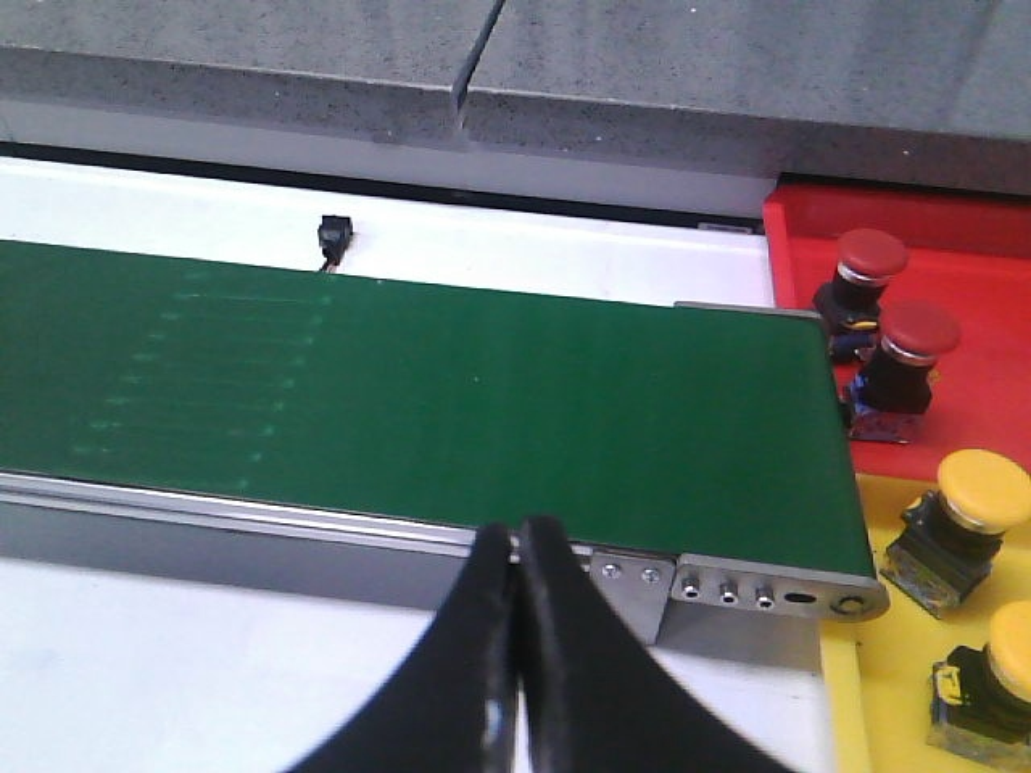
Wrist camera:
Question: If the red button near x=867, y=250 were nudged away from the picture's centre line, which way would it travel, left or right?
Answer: right

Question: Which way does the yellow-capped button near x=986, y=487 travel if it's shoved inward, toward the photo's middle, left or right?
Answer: left

